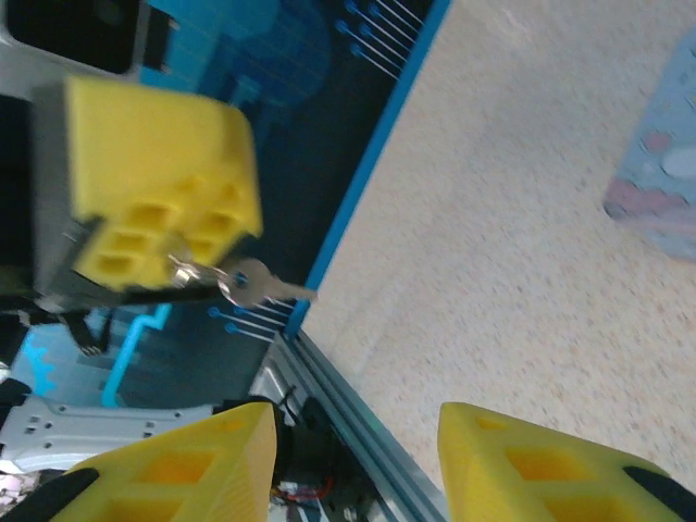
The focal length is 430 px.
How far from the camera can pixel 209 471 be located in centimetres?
6.4

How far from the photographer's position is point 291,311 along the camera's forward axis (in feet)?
2.631

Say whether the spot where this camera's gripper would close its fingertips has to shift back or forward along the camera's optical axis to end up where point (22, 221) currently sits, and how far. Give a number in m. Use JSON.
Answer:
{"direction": "forward", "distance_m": 0.039}

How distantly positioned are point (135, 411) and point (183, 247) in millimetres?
383

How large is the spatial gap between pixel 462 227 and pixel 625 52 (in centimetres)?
21.5

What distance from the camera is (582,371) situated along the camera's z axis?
1.011 feet

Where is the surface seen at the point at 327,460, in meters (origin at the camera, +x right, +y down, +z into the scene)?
(-0.025, 0.224, 0.487)

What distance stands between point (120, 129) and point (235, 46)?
66.2 cm

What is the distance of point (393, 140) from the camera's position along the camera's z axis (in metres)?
0.695

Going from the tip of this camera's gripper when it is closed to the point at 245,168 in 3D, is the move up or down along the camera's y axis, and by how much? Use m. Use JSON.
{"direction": "up", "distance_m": 0.058}

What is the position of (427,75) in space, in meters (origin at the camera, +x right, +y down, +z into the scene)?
(0.125, -0.303, 0.677)

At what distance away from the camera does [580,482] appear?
0.198 feet

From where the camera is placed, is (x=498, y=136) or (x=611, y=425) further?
(x=498, y=136)

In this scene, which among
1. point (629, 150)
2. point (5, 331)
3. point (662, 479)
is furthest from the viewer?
point (629, 150)

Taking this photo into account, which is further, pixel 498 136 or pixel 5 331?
pixel 498 136

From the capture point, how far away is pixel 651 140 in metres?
0.248

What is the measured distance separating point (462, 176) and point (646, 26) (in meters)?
0.214

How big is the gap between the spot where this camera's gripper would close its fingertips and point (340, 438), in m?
0.459

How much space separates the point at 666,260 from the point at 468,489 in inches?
11.60

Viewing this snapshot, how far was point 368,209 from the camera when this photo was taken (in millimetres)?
681

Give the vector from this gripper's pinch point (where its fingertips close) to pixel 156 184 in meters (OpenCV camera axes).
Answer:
(-0.045, -0.053, 0.002)

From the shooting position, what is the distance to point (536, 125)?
437mm

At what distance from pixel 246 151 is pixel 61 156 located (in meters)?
0.044

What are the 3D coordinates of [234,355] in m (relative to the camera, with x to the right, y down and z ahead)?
(-0.210, 0.164, 0.776)

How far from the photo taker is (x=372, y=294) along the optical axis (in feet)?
1.900

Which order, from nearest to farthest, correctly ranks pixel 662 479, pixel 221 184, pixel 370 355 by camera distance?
pixel 662 479, pixel 221 184, pixel 370 355
